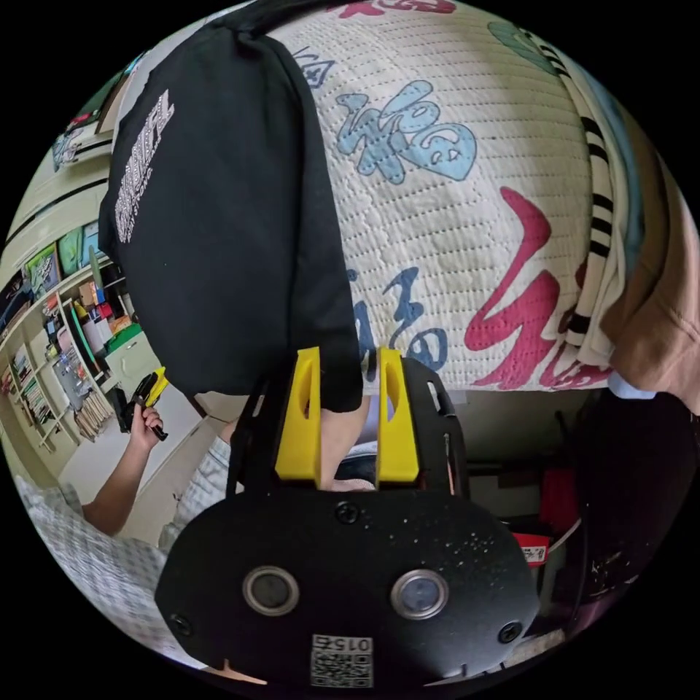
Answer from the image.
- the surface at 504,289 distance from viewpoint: 14.3 cm.
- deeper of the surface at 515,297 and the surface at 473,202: The surface at 515,297.
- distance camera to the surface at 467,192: 11.2 cm.
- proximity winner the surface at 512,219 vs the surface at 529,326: The surface at 512,219.
